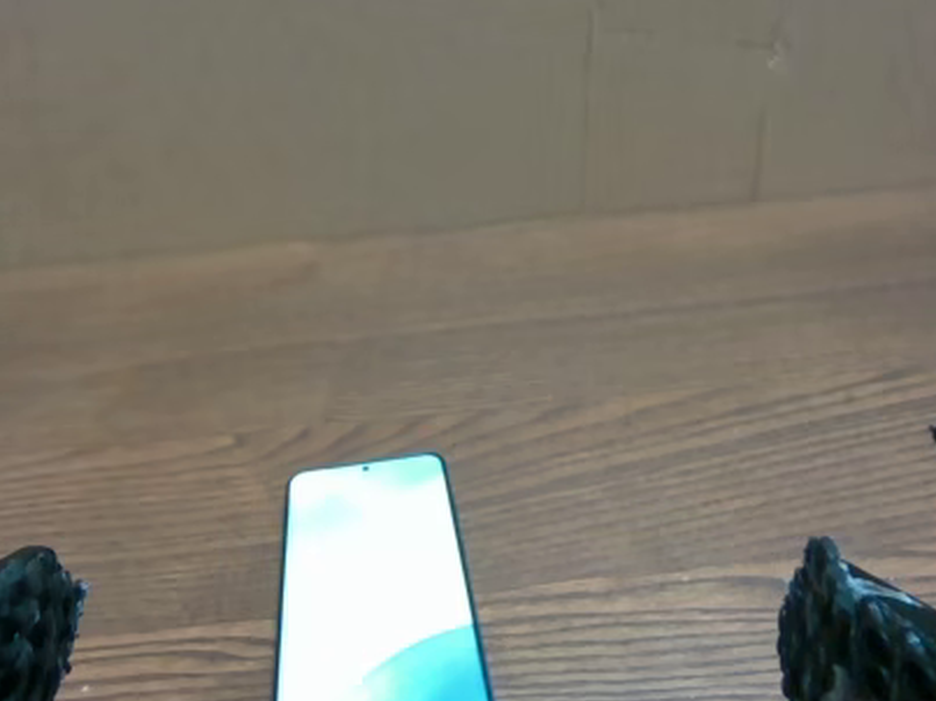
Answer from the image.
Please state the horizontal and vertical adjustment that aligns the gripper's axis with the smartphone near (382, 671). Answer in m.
Move the gripper 0.019 metres left and 0.155 metres down.
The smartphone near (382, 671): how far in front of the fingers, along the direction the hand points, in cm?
It's 11.4 centimetres.
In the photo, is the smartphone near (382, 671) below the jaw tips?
Yes.
